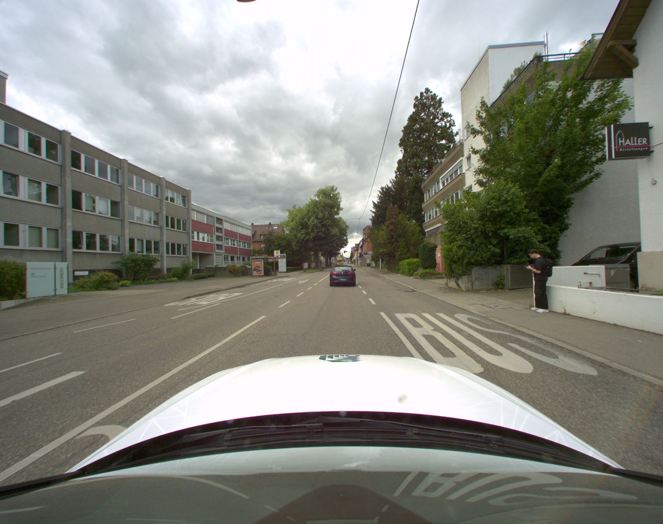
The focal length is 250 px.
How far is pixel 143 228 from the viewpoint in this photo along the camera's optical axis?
1042 inches

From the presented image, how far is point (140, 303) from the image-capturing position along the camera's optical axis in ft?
37.7

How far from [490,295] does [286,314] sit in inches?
319

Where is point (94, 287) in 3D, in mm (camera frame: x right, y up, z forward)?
(-16270, -1819, 16676)

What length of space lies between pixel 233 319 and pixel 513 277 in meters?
11.7

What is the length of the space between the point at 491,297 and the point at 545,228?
537 centimetres

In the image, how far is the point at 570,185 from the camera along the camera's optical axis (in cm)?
1338

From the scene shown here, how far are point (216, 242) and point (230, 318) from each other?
40.0 metres

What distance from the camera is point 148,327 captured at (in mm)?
6577

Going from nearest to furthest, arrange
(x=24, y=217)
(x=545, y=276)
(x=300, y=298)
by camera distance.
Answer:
(x=545, y=276) → (x=300, y=298) → (x=24, y=217)

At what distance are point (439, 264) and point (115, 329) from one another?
1877cm

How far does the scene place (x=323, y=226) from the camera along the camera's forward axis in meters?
51.0

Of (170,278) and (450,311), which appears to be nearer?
(450,311)

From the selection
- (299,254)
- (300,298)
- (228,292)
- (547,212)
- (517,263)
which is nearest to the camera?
(300,298)

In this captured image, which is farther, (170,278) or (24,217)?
(170,278)

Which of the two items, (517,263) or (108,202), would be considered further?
(108,202)

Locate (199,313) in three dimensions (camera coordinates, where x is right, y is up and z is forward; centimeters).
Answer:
(-467, -177, 847)

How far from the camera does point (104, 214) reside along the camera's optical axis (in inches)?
885

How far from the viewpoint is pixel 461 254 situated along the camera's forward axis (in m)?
11.4

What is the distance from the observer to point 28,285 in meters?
12.5

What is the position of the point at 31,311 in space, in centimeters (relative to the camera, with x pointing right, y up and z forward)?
(-1118, -185, 910)

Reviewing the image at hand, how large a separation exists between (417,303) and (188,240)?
1335 inches

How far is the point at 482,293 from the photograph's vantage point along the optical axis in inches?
417
